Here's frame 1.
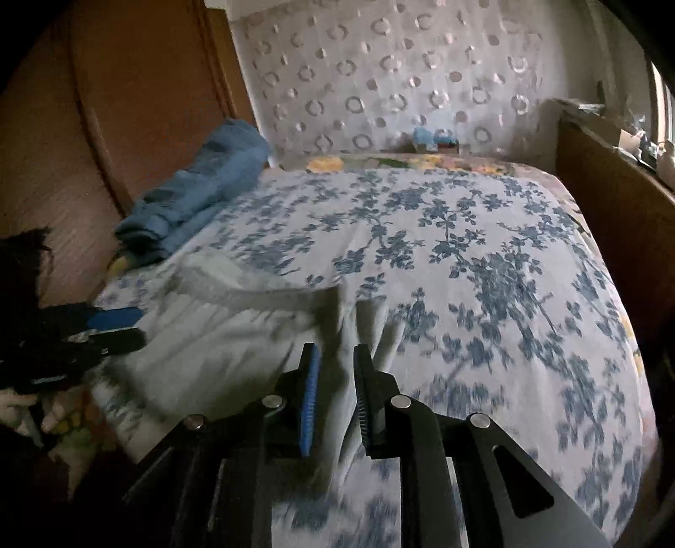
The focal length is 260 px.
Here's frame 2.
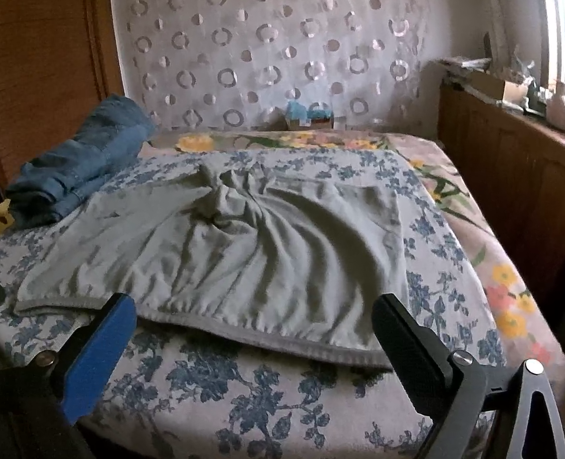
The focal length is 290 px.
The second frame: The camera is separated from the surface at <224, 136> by 137.8 cm.
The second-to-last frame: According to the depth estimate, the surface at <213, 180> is 34.1 cm from the camera.
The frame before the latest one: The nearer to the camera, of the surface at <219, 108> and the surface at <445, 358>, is the surface at <445, 358>.
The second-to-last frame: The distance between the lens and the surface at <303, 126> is 180.8 cm.
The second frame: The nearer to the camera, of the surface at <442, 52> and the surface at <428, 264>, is the surface at <428, 264>.
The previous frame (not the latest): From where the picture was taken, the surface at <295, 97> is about 163.5 cm away.
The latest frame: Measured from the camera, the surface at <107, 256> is 28.6 cm away.
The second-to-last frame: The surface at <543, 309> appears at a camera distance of 16.1 cm.
